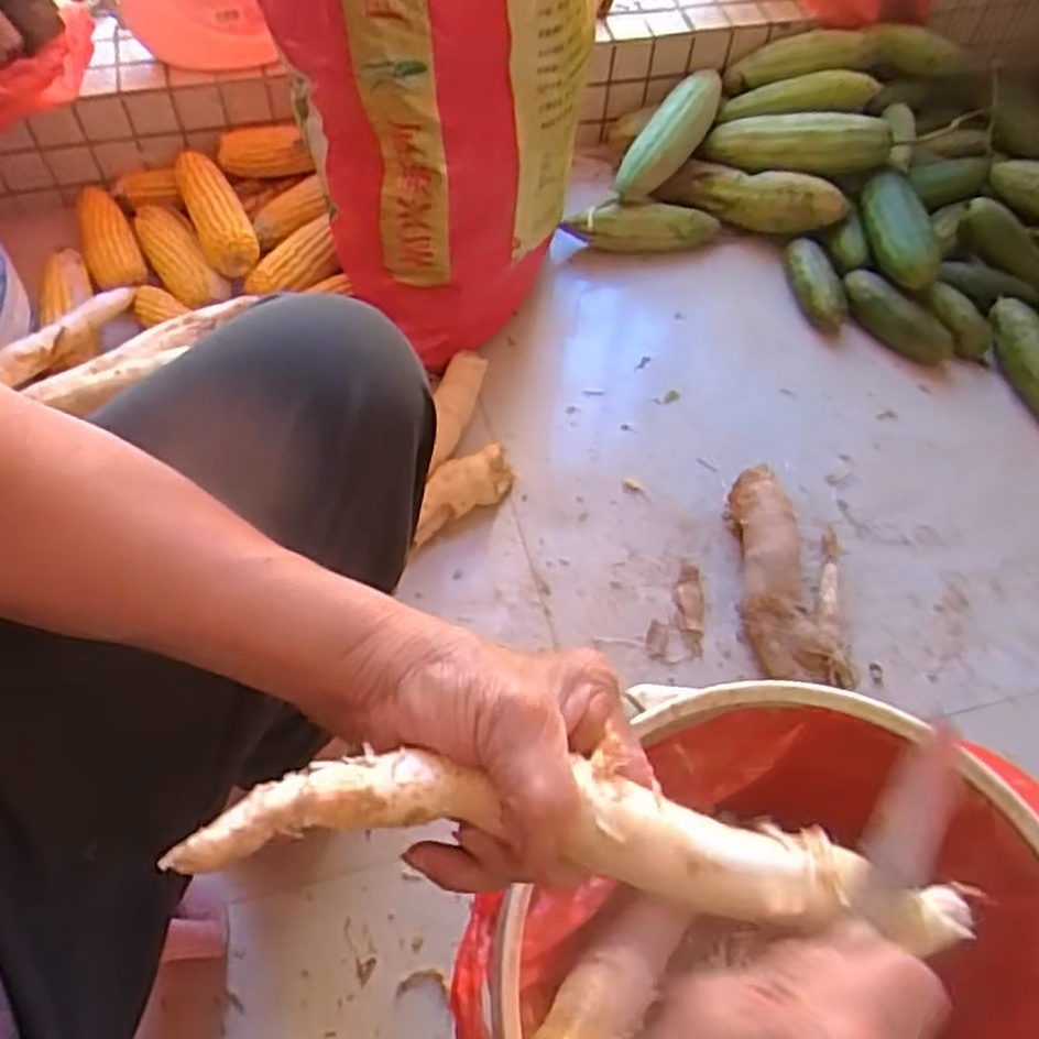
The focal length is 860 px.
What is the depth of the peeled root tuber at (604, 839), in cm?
28.3
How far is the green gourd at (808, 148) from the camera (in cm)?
106.2
